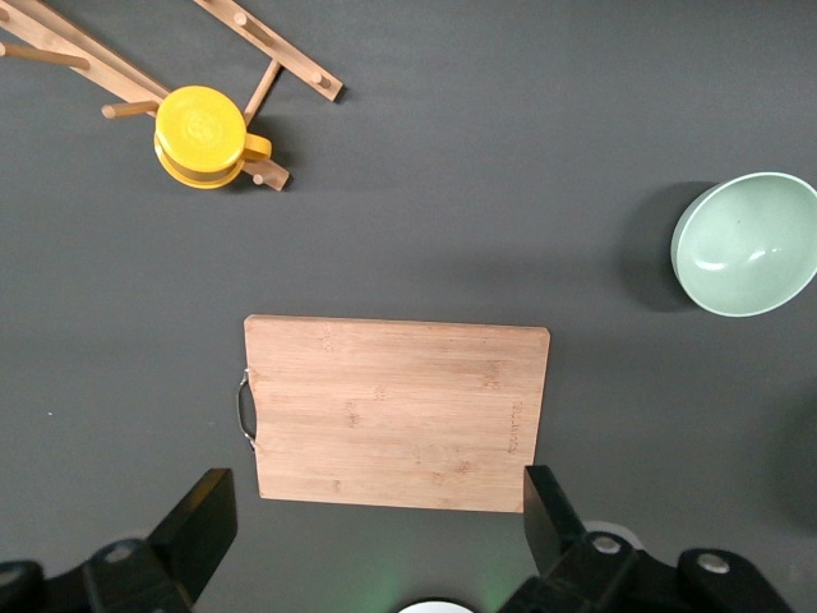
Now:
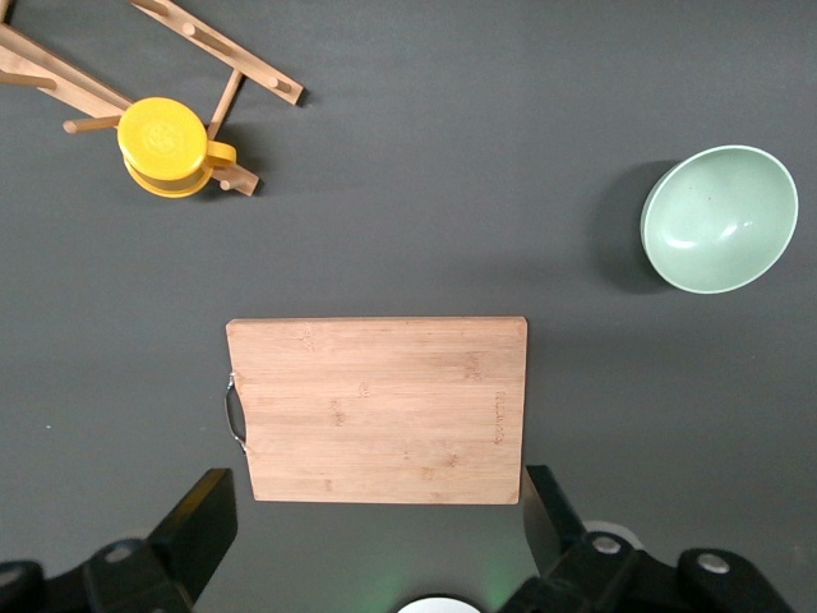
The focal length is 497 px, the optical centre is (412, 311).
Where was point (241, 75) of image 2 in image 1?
[279, 67]
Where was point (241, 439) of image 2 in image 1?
[251, 436]
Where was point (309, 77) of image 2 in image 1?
[349, 73]
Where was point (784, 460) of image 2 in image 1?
[788, 481]
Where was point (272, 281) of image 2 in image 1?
[294, 278]
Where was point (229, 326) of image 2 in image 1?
[247, 321]
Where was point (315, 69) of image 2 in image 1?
[356, 66]
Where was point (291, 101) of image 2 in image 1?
[329, 97]
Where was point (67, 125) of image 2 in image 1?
[105, 110]
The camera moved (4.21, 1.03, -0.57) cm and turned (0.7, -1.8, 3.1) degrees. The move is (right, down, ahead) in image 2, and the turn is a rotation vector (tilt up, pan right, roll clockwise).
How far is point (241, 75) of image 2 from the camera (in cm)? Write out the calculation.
Match in image 1: (279, 67)
Lens distortion: small
With the camera's turn undone = (279, 67) rotated by (-0.7, 1.8, -3.1) degrees = (284, 83)
Disparity in x = 284 - 241 = 43 px
Pixels from centre = 284 - 412 = -128 px
Depth = (focal length * move right - pixels from centre * move ahead) / disparity = (497 * 4.21 - (-128) * (-0.57)) / 43 = (2092.37 - 72.96) / 43 = 2019.41 / 43 = 47.0 cm
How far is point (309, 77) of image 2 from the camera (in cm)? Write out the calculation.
Match in image 1: (349, 73)
Lens distortion: small
With the camera's turn undone = (349, 73) rotated by (-0.7, 1.8, -3.1) degrees = (353, 85)
Disparity in x = 353 - 309 = 44 px
Pixels from centre = 353 - 412 = -59 px
Depth = (focal length * move right - pixels from centre * move ahead) / disparity = (497 * 4.21 - (-59) * (-0.57)) / 44 = (2092.37 - 33.63) / 44 = 2058.74 / 44 = 46.8 cm
